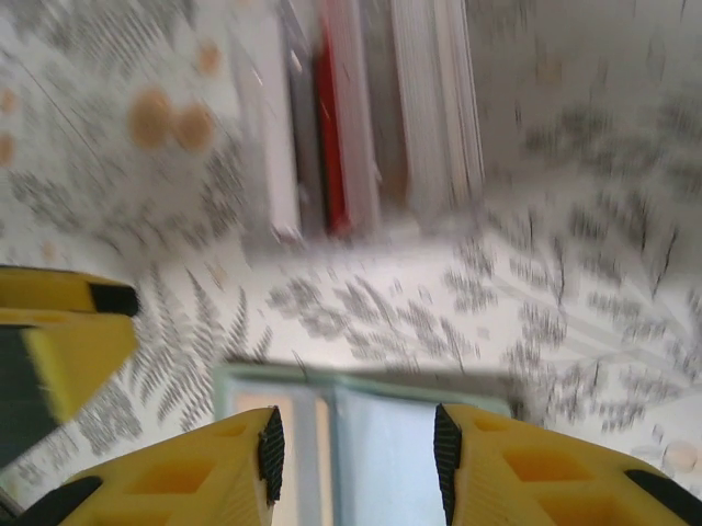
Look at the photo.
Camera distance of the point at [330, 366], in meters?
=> 0.21 meters
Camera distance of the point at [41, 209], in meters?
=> 0.33 meters
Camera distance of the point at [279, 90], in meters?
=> 0.16 meters
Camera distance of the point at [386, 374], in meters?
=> 0.20 meters
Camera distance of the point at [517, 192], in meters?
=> 0.17 meters
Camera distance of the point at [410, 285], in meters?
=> 0.19 meters
